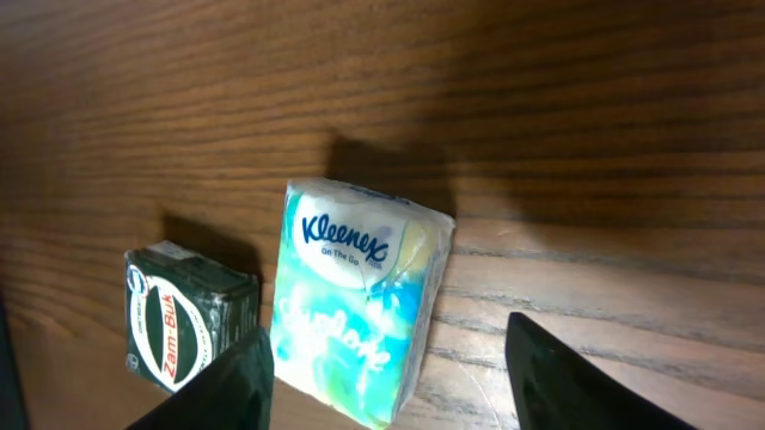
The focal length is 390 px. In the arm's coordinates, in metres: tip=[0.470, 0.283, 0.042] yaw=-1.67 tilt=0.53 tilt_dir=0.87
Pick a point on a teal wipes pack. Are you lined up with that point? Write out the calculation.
Teal wipes pack: at (365, 245)
Going straight down, the gripper lands at: (411, 322)
Offset right in the picture ≈ -0.013 m
Offset up in the picture ≈ 0.023 m
Picture right, in the arm's axes = (cos(yaw), sin(yaw)) = (cos(-1.67), sin(-1.67)) = (-0.099, -0.995)
Picture up, in the arm's axes = (-sin(yaw), cos(yaw)) = (0.995, -0.099)
Move = offset right × picture right + offset up × picture up = -0.013 × (-0.099, -0.995) + 0.023 × (0.995, -0.099) = (0.024, 0.011) m
Goal = tip + move = (0.470, 0.283) + (0.024, 0.011) = (0.494, 0.294) m
Distance to move = √(0.024² + 0.011²) = 0.026 m
Lined up (within 0.02 m)? 0.026 ≥ 0.02, so no
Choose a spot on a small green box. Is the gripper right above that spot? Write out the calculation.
Small green box: at (193, 300)
Going straight down, the gripper lands at: (411, 322)
Offset right in the picture ≈ -0.097 m
Offset up in the picture ≈ -0.010 m (measured parallel to the ground, though from here the point appears above the landing spot)
Picture right, in the arm's axes = (cos(yaw), sin(yaw)) = (cos(-1.67), sin(-1.67)) = (-0.099, -0.995)
Picture up, in the arm's axes = (-sin(yaw), cos(yaw)) = (0.995, -0.099)
Move = offset right × picture right + offset up × picture up = -0.097 × (-0.099, -0.995) + (-0.010) × (0.995, -0.099) = (0.000, 0.098) m
Goal = tip + move = (0.470, 0.283) + (0.000, 0.098) = (0.470, 0.381) m
Distance to move = √(0.000² + 0.098²) = 0.098 m
Lined up (within 0.02 m)? 0.098 ≥ 0.02, so no
